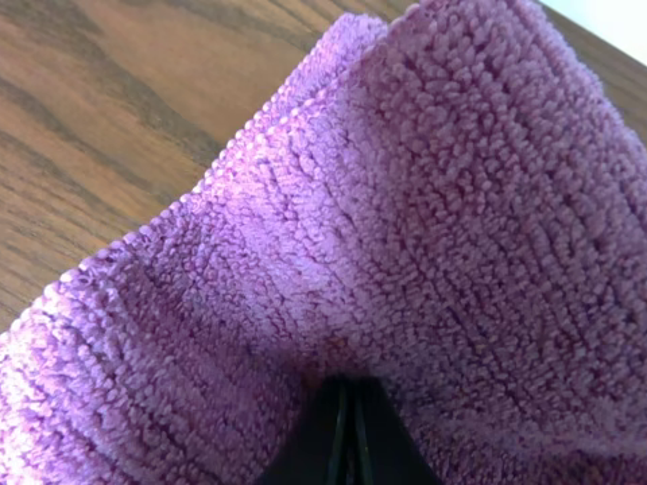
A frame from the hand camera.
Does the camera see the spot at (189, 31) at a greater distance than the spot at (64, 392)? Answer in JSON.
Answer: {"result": true}
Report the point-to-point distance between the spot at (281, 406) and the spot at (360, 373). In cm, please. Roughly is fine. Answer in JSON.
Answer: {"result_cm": 2}
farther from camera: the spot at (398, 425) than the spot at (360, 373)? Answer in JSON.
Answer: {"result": false}
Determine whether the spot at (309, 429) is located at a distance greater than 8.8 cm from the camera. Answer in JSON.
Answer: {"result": false}
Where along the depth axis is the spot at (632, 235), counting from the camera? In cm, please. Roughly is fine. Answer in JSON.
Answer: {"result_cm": 8}
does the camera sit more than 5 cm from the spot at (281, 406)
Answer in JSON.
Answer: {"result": true}
